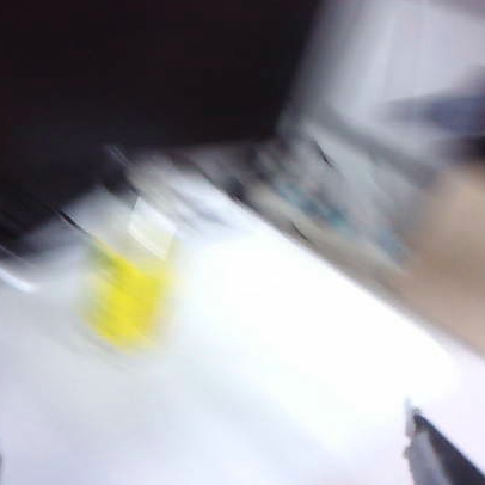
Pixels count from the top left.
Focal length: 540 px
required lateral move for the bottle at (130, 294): left
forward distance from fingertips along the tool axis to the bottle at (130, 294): 26.4 centimeters
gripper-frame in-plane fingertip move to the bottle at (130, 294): left 8.4 centimeters, then down 16.5 centimeters
